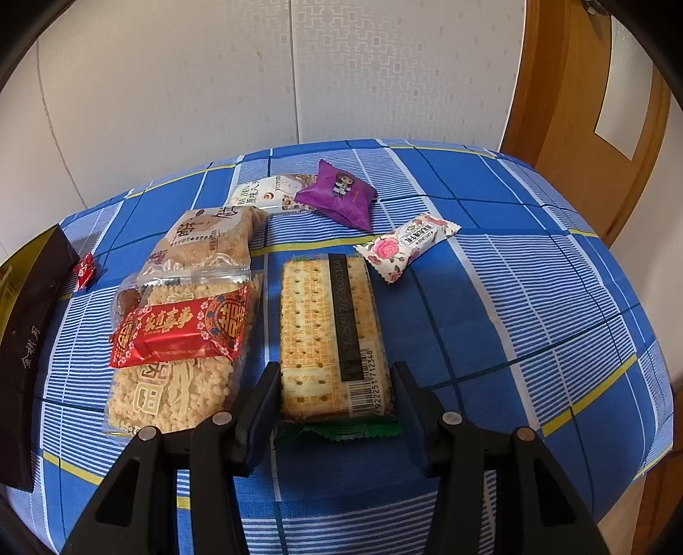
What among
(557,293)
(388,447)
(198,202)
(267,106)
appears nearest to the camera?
(388,447)

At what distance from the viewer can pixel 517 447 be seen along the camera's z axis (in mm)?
57

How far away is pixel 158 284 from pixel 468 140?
18.60 inches

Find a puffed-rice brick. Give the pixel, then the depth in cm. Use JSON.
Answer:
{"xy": [171, 384], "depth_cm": 9.8}

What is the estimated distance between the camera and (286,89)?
25.3 centimetres

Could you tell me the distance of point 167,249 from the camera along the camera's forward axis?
0.134m

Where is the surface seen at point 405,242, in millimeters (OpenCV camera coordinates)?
(44, -35, 160)

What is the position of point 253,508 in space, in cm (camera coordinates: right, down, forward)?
(-3.7, 9.4, 8.3)

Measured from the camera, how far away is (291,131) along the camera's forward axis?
305 mm

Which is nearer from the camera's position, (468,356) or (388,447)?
(388,447)

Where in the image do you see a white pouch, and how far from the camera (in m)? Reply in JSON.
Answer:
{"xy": [269, 192], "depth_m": 0.200}

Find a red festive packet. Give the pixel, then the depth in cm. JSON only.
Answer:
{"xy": [179, 329], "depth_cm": 9.6}

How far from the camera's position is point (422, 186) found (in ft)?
0.728

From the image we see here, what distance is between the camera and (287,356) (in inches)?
4.38

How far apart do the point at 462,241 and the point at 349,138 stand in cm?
25.3

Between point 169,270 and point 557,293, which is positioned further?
point 557,293

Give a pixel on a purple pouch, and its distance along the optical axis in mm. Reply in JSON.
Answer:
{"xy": [337, 192], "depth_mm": 167}

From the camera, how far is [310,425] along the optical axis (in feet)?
0.340

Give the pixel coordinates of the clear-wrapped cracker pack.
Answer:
(329, 337)

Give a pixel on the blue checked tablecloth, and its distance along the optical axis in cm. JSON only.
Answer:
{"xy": [512, 308], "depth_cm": 14.3}

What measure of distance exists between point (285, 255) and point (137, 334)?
0.106m

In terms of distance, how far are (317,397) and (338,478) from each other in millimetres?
39

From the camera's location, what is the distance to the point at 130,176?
27.6 centimetres
